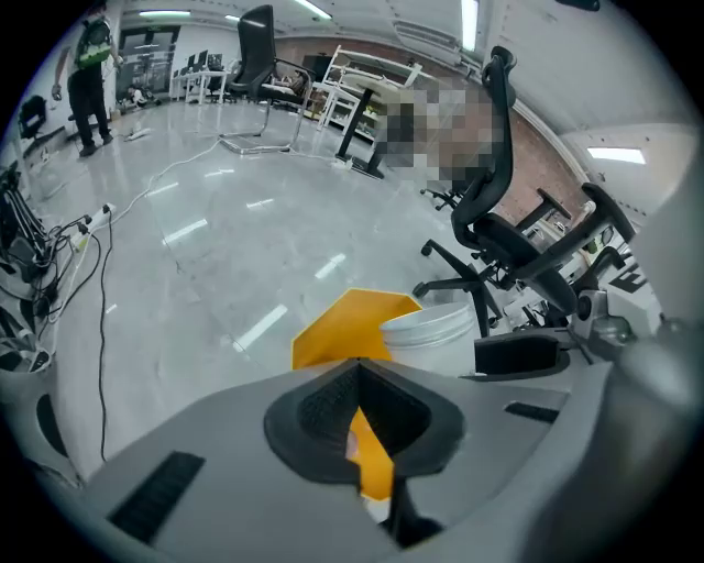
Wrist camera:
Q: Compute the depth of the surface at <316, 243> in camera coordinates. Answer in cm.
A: around 63.6 cm
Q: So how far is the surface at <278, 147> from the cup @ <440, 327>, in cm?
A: around 150.9 cm
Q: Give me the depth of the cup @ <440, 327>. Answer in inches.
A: around 4.1 in
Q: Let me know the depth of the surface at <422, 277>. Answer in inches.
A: around 31.5 in
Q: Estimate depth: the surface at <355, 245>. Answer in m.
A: around 0.728 m
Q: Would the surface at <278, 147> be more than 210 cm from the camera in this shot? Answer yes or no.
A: no
